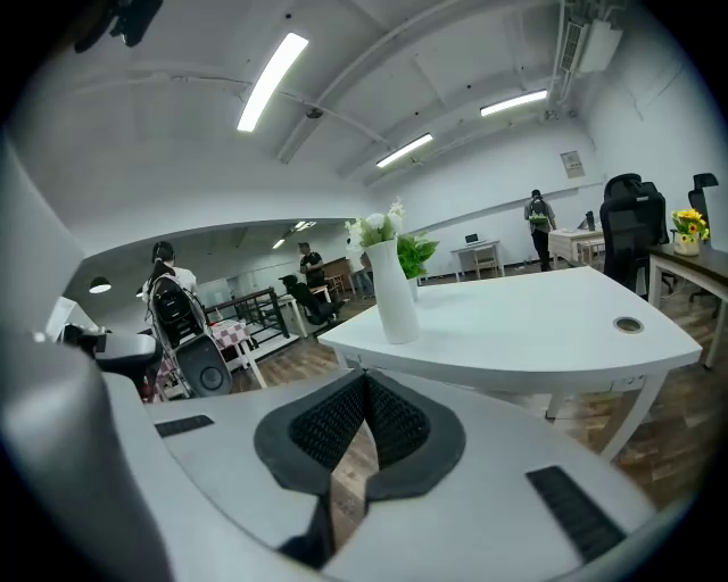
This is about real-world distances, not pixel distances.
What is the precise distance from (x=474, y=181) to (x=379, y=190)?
101.20 inches

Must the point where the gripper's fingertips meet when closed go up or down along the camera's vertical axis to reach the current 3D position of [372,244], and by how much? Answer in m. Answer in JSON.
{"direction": "up", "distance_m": 0.141}

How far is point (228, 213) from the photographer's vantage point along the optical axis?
2.210 metres

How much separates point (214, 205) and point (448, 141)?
4581 mm

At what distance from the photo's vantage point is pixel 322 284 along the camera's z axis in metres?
3.423

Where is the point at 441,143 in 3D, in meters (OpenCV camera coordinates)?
(1.662, -3.048, 2.951)

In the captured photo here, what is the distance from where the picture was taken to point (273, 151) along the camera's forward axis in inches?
102.35

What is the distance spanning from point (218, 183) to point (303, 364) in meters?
3.057

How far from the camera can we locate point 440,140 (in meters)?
2.931

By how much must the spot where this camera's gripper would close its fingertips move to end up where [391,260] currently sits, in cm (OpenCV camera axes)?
(6.7, -10.6, 27.8)

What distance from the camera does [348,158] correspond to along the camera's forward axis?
3.571m

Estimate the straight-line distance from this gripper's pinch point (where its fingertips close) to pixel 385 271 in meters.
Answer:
0.296

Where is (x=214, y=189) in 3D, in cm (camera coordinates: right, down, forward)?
(-238.7, -151.0, 201.3)

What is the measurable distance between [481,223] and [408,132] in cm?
237.6

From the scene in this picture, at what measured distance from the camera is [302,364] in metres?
1.948

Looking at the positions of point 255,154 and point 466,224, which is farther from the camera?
point 466,224

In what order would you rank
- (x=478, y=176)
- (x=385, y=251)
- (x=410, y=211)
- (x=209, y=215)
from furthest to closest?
(x=410, y=211)
(x=478, y=176)
(x=209, y=215)
(x=385, y=251)

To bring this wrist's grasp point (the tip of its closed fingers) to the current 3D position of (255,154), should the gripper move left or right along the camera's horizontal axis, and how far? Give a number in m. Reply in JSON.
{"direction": "left", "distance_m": 2.010}

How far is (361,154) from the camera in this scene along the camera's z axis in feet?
11.324

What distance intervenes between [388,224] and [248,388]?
220.5cm

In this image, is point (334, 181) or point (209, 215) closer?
point (209, 215)

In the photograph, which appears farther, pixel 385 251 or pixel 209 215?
pixel 209 215

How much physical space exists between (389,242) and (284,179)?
362.2cm

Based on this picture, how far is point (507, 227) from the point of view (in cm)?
283.6

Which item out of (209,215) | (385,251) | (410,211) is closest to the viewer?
(385,251)

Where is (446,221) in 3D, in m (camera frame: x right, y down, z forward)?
(1.893, -1.476, 3.683)

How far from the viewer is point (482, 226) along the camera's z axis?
125.28 inches
